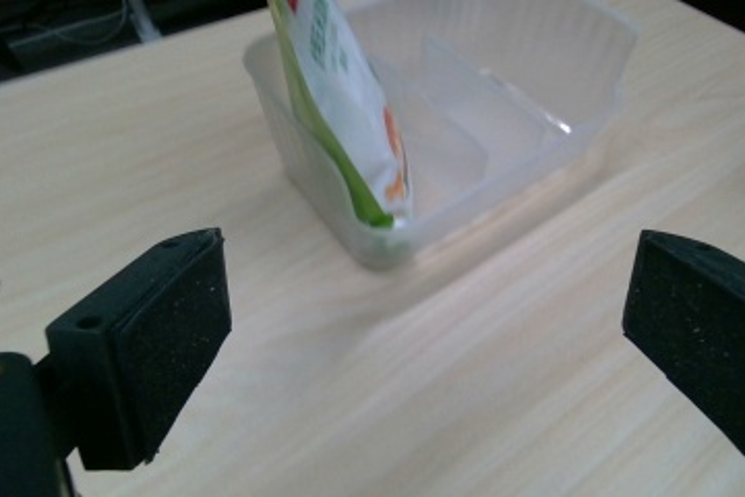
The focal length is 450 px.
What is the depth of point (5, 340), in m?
0.255
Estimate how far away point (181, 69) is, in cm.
40.6
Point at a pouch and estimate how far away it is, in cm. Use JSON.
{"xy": [340, 98], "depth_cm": 21.6}
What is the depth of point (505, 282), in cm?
28.7
